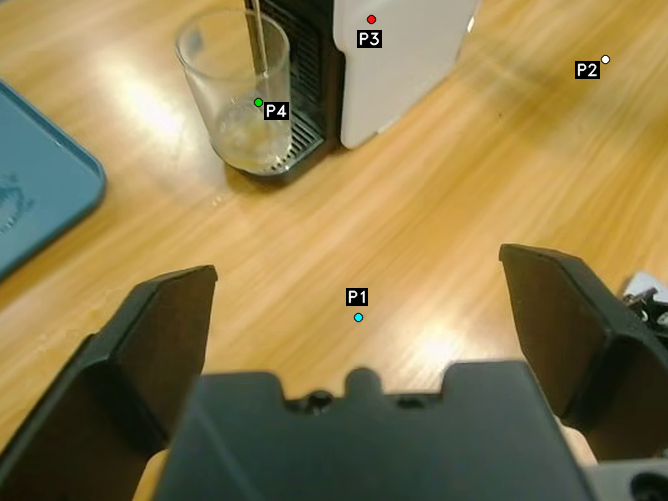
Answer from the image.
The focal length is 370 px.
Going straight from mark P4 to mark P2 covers 47 centimeters.
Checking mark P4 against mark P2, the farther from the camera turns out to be mark P2.
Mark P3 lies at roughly 27 centimeters from the camera.
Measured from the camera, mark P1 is 29 centimeters away.
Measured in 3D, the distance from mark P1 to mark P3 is 21 centimeters.
